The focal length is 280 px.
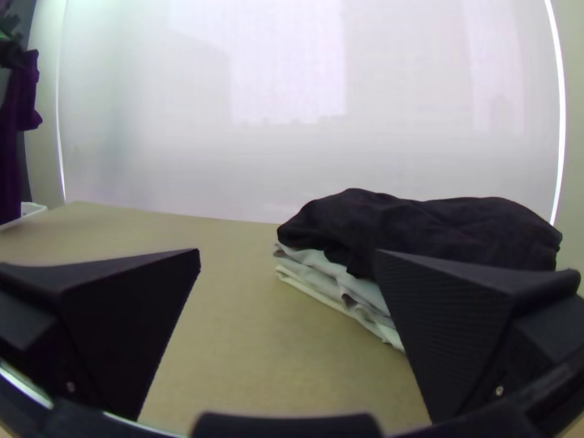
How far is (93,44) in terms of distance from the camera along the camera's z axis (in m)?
0.716

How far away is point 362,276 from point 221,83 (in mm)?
627

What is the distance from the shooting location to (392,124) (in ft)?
1.939

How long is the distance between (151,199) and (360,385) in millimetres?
840

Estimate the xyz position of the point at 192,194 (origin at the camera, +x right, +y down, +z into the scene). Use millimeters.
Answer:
(-292, -69, 783)

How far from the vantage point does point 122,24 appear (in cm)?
66.5

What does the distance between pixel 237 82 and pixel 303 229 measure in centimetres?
49.8

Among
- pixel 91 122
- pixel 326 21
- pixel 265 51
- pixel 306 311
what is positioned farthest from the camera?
pixel 91 122

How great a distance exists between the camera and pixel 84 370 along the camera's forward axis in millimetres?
44

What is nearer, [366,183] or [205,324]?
[205,324]

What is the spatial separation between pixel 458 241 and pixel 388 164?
461 mm

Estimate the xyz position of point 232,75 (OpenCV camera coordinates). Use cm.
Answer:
(-15.6, -36.9, 64.5)

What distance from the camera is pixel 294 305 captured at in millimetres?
327

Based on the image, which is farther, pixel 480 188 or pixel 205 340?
pixel 480 188

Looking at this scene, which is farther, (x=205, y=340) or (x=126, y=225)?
(x=126, y=225)

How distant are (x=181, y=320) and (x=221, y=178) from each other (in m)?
0.512

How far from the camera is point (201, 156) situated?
73.7 centimetres

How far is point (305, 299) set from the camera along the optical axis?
0.339 m

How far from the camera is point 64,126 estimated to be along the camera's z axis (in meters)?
0.877

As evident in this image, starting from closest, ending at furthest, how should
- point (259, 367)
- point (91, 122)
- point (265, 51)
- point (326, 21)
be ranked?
point (259, 367)
point (326, 21)
point (265, 51)
point (91, 122)

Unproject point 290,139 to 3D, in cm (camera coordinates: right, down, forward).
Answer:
(-0.3, -19.3, 66.3)

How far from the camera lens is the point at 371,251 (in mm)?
251

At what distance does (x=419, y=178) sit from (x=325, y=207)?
1.262ft
